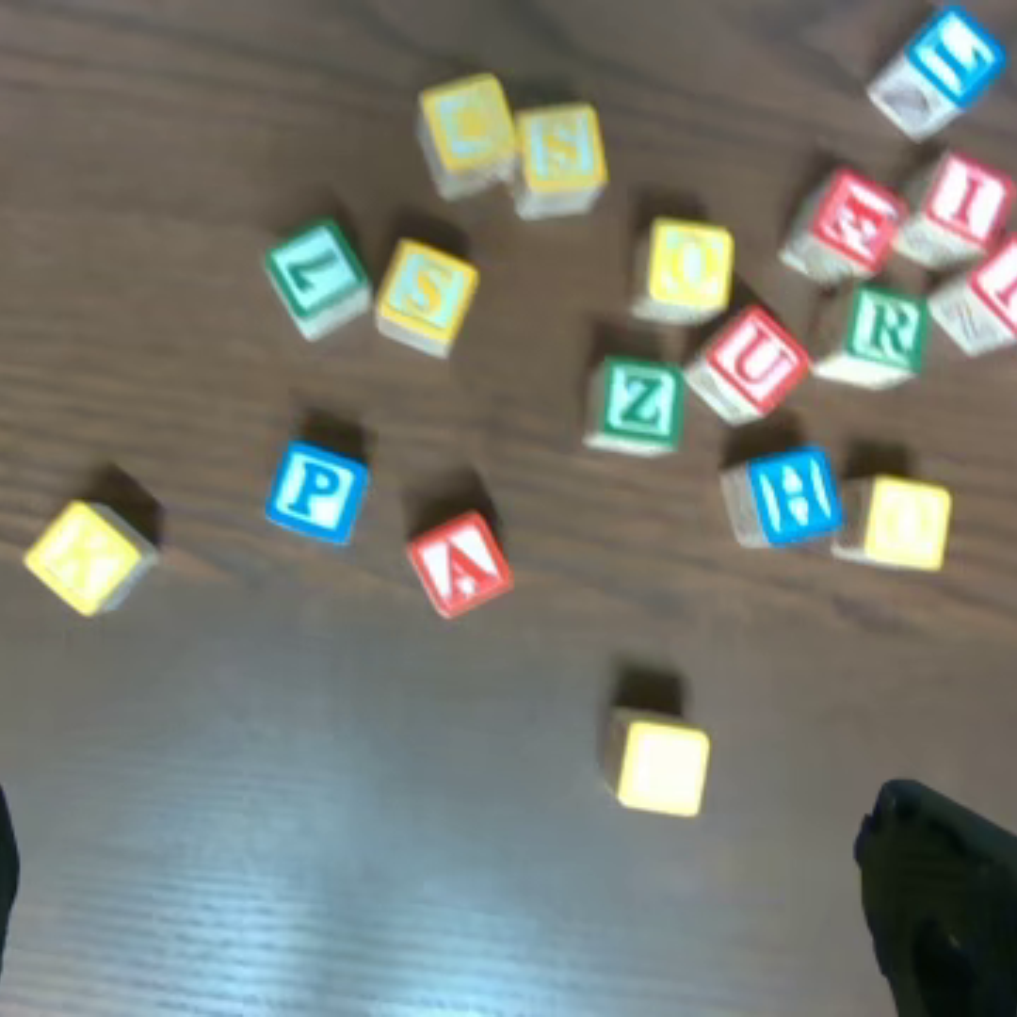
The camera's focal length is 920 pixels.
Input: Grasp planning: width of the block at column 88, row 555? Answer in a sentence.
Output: It's about 3.6 centimeters across.
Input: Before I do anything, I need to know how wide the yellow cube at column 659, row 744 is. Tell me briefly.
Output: Maybe 3.4 centimeters.
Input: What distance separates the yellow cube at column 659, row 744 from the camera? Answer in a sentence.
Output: Its depth is about 33.6 centimeters.
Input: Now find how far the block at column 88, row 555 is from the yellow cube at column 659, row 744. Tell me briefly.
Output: ~21.8 centimeters
